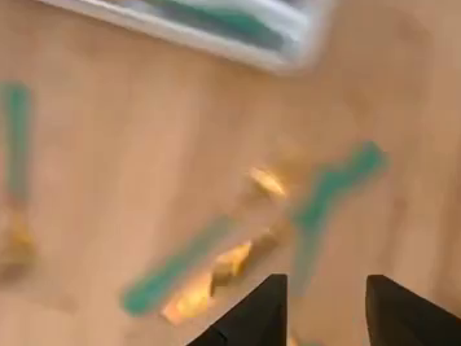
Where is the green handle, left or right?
left

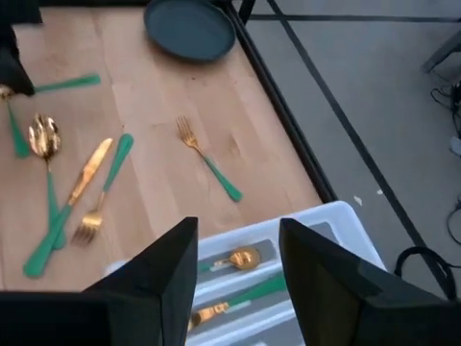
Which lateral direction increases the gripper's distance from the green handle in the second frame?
right

